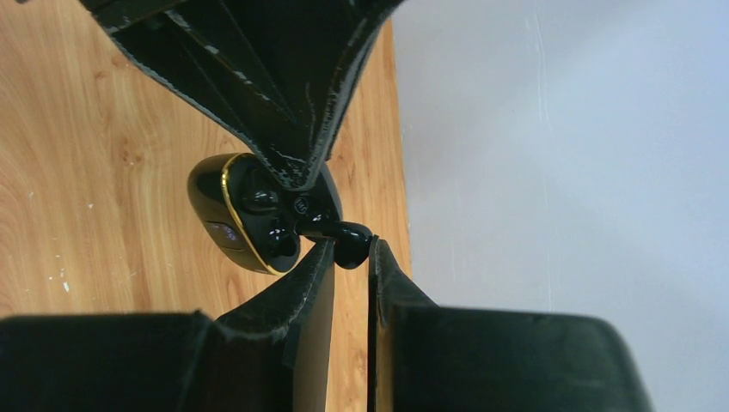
(1) Tell me how far into the scene point 337,31 sits, measured from the camera. In cm, please.
Solution: Close to 8 cm.
(2) how about point 474,106, is it farther than 90 cm from the camera
(Y/N)
Solution: N.
(3) Could you work out the distance between point 474,106 and point 337,31 (cm)?
Solution: Straight line: 52 cm.
(4) What's the camera depth reading for point 89,60 (cm)?
Solution: Approximately 32 cm.
(5) Let me know whether point 421,281 is farther from the camera than 100 cm. (Y/N)
Solution: N.
(6) I want to know how far point 86,395 is from the camera. In cm, please.
Solution: I'd estimate 3 cm.
